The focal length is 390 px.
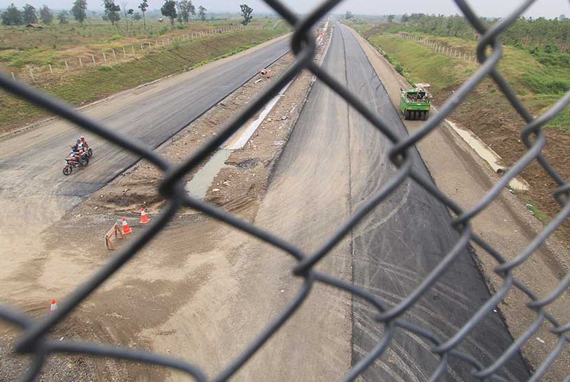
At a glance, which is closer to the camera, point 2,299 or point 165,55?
point 2,299

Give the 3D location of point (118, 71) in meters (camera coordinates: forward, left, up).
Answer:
(25.86, 10.95, 7.83)

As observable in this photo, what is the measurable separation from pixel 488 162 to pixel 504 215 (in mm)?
4447

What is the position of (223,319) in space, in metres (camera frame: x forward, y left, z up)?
(7.02, 1.10, -2.29)

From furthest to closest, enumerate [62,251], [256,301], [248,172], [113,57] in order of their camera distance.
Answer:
[113,57]
[248,172]
[62,251]
[256,301]

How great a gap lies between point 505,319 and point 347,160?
7.70m

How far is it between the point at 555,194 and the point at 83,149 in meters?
14.0

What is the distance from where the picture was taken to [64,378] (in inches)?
227

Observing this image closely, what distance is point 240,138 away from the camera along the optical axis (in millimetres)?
15969

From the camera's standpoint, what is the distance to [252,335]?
264 inches

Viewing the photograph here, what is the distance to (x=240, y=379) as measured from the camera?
5.88 meters

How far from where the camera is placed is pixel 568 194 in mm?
1538

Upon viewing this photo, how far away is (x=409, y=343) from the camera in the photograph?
6.42 meters

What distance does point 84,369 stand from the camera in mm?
5887

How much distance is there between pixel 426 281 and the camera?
128cm

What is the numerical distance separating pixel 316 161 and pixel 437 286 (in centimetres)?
696

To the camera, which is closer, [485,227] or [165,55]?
[485,227]

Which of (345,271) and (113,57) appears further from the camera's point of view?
(113,57)

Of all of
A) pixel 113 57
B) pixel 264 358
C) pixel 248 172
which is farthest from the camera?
pixel 113 57

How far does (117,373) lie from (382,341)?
578cm

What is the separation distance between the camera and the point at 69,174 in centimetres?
1262

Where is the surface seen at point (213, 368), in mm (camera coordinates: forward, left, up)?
(6168, 1114, -2783)

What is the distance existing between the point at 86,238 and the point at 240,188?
4.36m
